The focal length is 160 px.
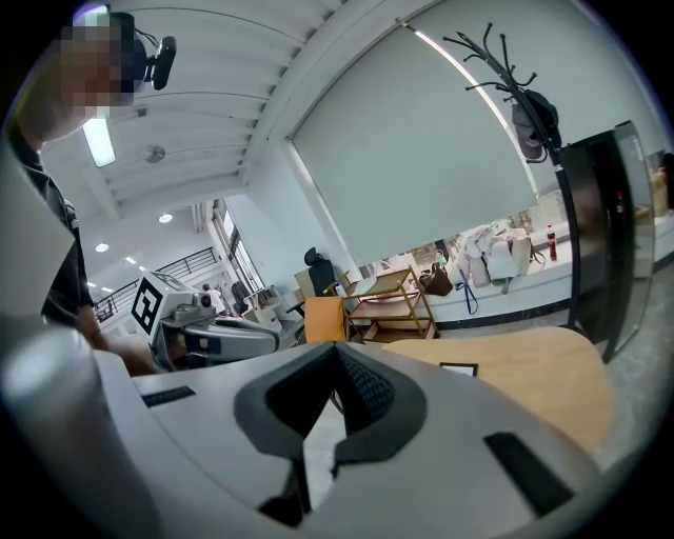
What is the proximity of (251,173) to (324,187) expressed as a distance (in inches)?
53.74

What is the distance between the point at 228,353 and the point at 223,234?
6241 mm

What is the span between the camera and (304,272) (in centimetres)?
208.0

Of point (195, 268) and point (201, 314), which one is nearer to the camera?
point (201, 314)

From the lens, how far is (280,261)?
7.958 ft

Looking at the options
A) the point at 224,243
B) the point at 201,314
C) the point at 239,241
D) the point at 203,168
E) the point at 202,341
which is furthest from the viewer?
the point at 224,243

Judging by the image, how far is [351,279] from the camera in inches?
67.69

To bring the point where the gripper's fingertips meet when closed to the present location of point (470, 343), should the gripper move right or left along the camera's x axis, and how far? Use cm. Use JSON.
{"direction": "right", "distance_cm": 57.6}

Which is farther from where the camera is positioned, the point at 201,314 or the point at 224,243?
the point at 224,243

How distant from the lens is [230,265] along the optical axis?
5049mm

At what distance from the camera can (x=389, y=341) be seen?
139.8 centimetres

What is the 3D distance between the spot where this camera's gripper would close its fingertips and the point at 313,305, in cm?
108.0

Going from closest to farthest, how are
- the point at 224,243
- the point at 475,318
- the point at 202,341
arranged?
1. the point at 202,341
2. the point at 475,318
3. the point at 224,243

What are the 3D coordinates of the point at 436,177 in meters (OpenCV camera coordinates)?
(0.738, -0.662, 0.986)

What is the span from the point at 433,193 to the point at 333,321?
1.189 metres

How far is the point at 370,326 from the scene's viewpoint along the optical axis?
1.606 metres

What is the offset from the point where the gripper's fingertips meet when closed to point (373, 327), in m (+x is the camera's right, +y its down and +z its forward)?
(0.388, 0.609, 1.506)

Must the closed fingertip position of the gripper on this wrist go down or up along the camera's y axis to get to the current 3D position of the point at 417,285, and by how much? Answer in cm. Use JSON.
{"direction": "down", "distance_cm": 9.8}

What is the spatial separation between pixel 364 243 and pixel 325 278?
0.542 meters

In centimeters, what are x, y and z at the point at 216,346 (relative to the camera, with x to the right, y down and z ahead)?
(-12.4, 8.3, 12.9)

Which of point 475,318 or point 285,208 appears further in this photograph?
point 285,208

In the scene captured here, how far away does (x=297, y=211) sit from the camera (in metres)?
1.749

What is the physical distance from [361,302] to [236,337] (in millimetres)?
1556

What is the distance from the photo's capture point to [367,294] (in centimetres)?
114.9

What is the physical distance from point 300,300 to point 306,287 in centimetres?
33.1

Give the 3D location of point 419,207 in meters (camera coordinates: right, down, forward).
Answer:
(0.664, -0.470, 1.165)

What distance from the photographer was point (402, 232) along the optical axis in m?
1.337
